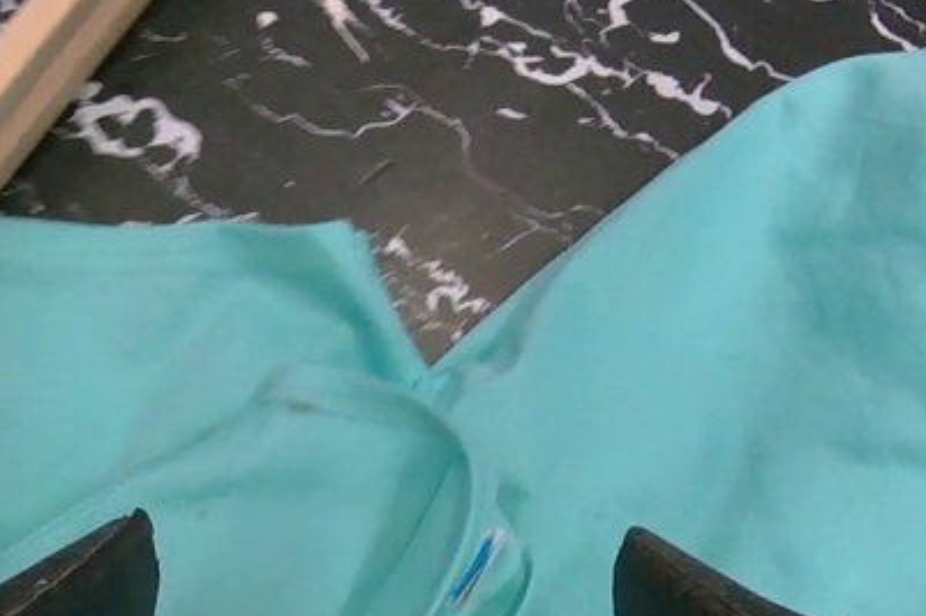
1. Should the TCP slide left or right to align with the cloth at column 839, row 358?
right
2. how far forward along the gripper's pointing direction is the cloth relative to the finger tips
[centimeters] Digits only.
13.9
